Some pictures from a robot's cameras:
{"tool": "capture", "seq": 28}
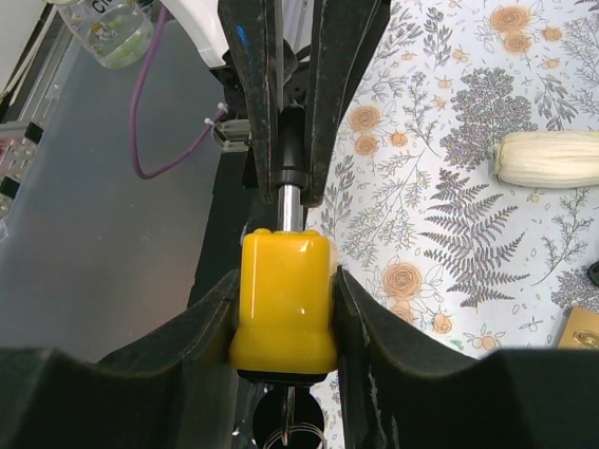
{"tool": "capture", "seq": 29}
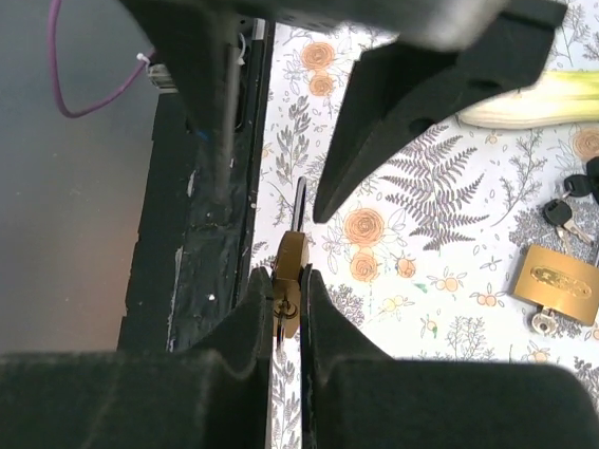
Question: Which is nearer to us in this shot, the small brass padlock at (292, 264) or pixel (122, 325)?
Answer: small brass padlock at (292, 264)

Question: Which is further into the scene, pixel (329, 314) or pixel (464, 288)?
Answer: pixel (464, 288)

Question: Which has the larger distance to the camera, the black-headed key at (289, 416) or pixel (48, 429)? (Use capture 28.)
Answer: black-headed key at (289, 416)

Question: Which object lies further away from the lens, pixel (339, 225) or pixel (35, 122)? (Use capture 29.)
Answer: pixel (35, 122)

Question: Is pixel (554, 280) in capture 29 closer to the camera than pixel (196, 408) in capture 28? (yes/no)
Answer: No.

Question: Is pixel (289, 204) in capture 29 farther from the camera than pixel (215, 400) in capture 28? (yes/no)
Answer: Yes.

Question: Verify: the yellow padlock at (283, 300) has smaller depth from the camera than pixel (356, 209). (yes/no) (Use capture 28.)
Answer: Yes.

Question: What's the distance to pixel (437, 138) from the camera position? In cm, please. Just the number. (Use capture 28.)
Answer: 48.3

